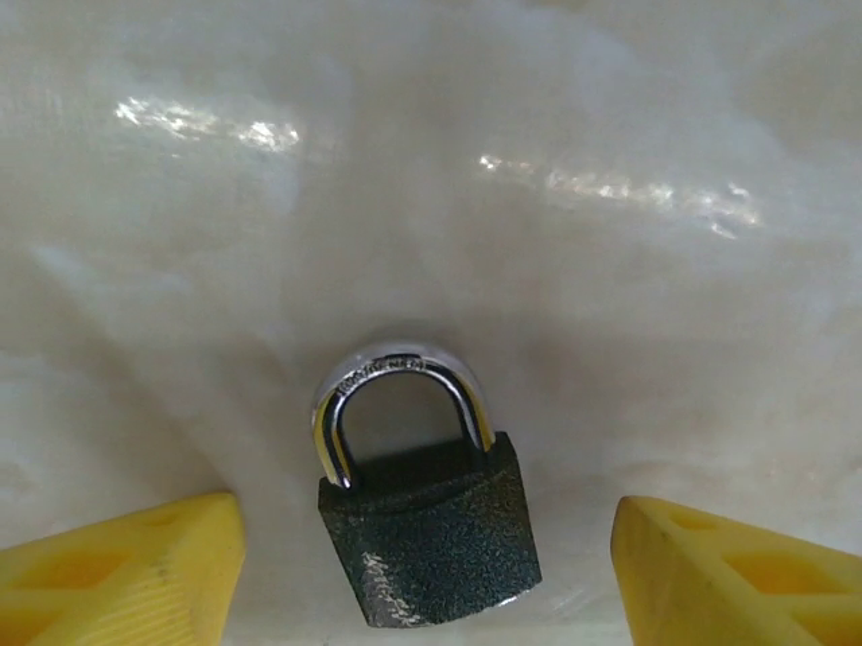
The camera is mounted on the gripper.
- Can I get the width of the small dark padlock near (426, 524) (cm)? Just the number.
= 3.1
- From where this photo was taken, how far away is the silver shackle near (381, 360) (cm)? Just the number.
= 7.5
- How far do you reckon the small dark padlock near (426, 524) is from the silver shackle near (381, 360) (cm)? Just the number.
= 2.7
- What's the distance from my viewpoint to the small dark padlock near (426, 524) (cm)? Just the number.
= 8.1
